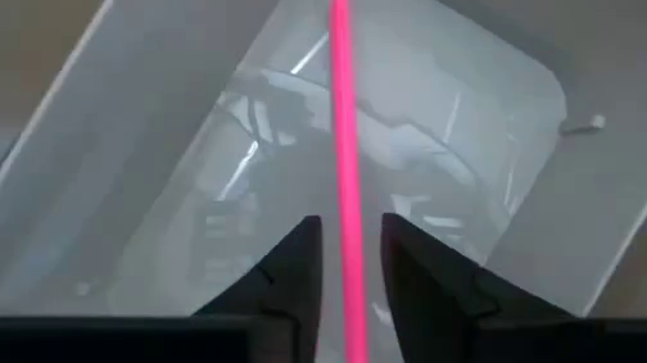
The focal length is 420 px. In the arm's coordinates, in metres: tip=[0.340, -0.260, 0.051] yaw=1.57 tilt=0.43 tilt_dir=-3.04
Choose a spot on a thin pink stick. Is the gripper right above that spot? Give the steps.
Thin pink stick: at (354, 316)
Going straight down, the gripper lands at: (344, 218)
Offset right in the picture ≈ 0.004 m
Offset up in the picture ≈ -0.035 m
Picture right, in the arm's axes = (cos(yaw), sin(yaw)) = (cos(1.57), sin(1.57)) = (0.001, 1.000)
Picture up, in the arm's axes = (-sin(yaw), cos(yaw)) = (-1.000, 0.001)
Move = offset right * picture right + offset up * picture up = 0.004 * (0.001, 1.000) + (-0.035) * (-1.000, 0.001) = (0.035, 0.004) m
Goal = tip + move = (0.340, -0.260) + (0.035, 0.004) = (0.375, -0.256) m
Distance to move = sqrt(0.035^2 + 0.004^2) = 0.035 m
Lined up (within 0.02 m)? 0.035 >= 0.02, so no
